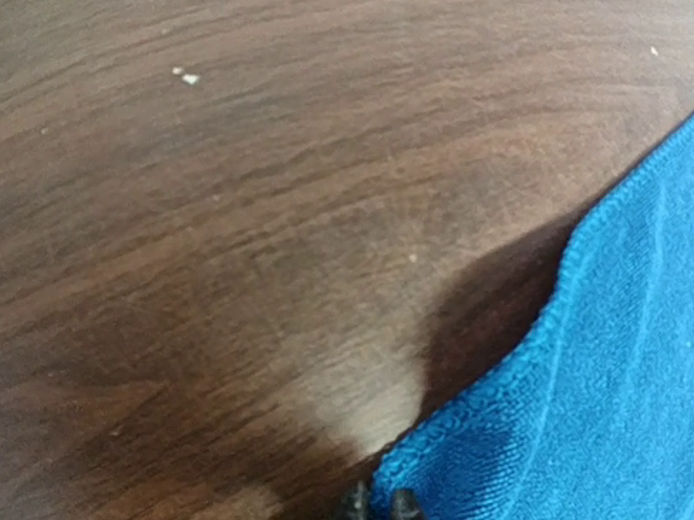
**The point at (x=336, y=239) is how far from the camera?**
9.8 centimetres

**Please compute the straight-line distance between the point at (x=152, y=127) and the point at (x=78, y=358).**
4.7 centimetres

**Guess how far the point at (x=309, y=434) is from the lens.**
9.4 centimetres

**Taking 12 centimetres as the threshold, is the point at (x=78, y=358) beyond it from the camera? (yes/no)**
No

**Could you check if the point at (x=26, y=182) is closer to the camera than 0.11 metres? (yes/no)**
Yes

